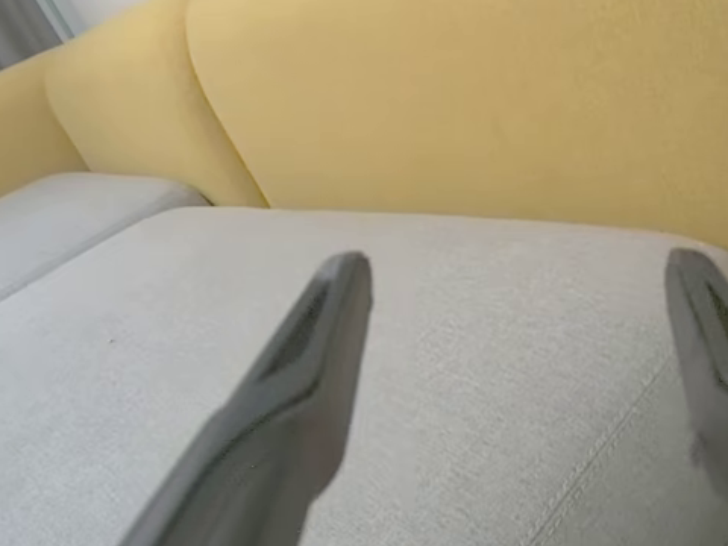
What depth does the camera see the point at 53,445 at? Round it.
About 27 in

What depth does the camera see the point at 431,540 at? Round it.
About 16 in

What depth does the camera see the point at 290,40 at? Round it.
About 39 in

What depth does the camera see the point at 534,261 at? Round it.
About 23 in

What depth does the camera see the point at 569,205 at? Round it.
About 28 in

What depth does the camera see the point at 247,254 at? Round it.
About 35 in

